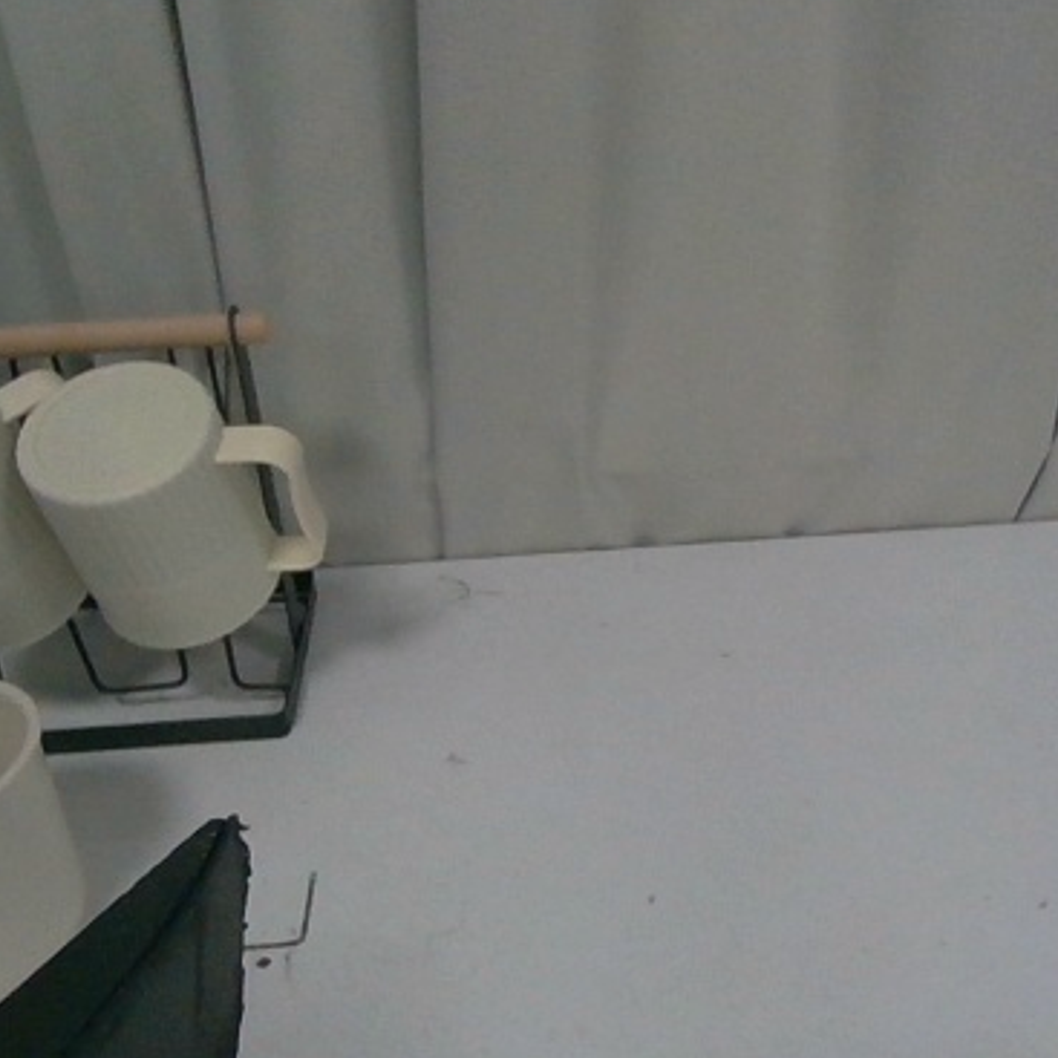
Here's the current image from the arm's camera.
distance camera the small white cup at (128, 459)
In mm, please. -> Approx. 429 mm
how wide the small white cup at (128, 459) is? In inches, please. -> Approx. 3.6 in
